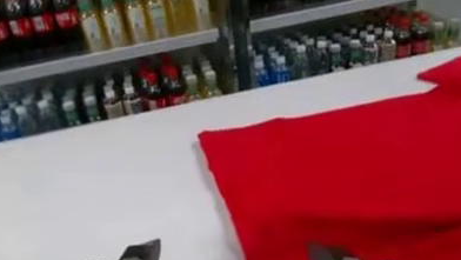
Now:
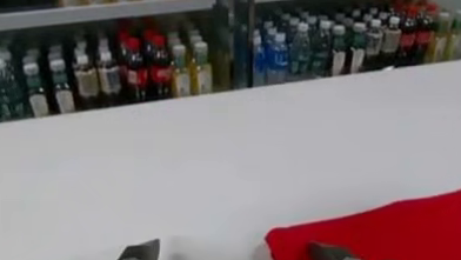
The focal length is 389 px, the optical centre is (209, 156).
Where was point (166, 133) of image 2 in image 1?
[144, 132]
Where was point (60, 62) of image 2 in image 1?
[92, 98]
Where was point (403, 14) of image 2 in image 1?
[396, 28]
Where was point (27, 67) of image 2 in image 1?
[66, 104]
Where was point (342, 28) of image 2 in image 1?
[338, 46]
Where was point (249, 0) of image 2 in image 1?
[246, 31]
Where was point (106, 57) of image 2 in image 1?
[129, 90]
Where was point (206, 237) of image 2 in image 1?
[154, 185]
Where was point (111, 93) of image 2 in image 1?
hidden
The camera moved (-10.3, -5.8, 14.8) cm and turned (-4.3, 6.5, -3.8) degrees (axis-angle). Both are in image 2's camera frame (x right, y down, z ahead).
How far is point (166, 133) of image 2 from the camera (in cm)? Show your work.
In image 1: (144, 132)
Lens distortion: small
Without the rotation = (144, 132) rotated by (4.3, -6.5, 3.8) degrees = (100, 96)
Disparity in x = 100 − 166 = -66 px
Pixels from centre = 100 − 209 = -109 px
Depth = (focal length × move right − pixels from centre × move ahead) ÷ disparity = (389 × (-10.3) − (-109) × 14.8) ÷ (-66) = (-4006.7 − (-1613.2)) ÷ (-66) = -2393.5 ÷ (-66) = 36.3 cm
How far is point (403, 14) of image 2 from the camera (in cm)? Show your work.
In image 1: (396, 28)
Lens distortion: small
Without the rotation = (396, 28) rotated by (4.3, -6.5, 3.8) degrees = (357, 13)
Disparity in x = 357 − 403 = -46 px
Pixels from centre = 357 − 209 = 148 px
Depth = (focal length × move right − pixels from centre × move ahead) ÷ disparity = (389 × (-10.3) − 148 × 14.8) ÷ (-46) = (-4006.7 − 2190.4) ÷ (-46) = -6197.1 ÷ (-46) = 134.7 cm
